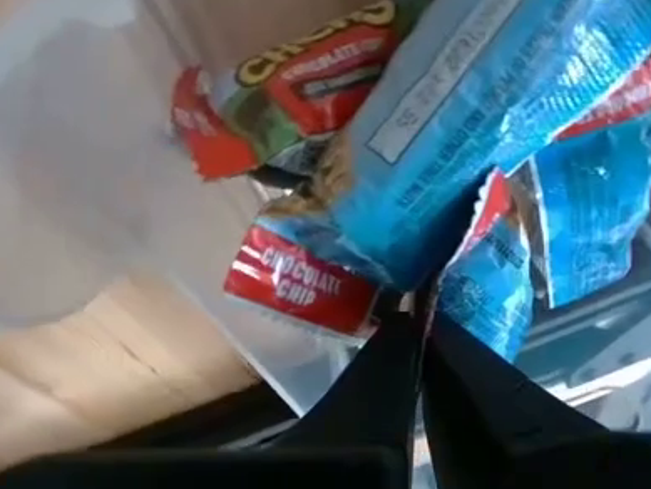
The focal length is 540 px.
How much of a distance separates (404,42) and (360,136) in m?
0.02

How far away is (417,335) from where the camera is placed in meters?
0.09

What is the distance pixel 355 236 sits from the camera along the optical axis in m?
0.09

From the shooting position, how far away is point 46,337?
0.17 metres

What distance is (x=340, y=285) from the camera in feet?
0.32

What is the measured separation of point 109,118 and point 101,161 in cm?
1.3

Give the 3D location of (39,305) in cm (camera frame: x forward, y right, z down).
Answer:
(16.3, -8.2, 1.8)

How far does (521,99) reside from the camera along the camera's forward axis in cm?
8.1

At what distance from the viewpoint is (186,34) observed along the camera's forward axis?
0.11 m

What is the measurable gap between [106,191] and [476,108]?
3.77 inches

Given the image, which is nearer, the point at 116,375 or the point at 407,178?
the point at 407,178

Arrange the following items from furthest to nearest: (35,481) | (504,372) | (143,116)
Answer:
(143,116)
(504,372)
(35,481)

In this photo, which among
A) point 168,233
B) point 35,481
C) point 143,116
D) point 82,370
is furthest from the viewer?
point 82,370

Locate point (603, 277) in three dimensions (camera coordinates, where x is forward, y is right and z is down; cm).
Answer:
(13.0, 6.9, 0.8)

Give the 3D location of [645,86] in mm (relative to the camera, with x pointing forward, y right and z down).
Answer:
(94, 58, -29)

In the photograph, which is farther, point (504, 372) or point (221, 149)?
point (221, 149)

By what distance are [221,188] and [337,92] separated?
0.06 m

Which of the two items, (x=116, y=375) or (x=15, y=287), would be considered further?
(x=116, y=375)

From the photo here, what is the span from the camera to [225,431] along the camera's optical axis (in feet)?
0.74

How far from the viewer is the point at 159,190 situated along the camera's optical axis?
14.1 centimetres

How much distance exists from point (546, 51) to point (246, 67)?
0.164ft

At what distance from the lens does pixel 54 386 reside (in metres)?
0.19

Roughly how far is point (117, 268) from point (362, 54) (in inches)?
3.98
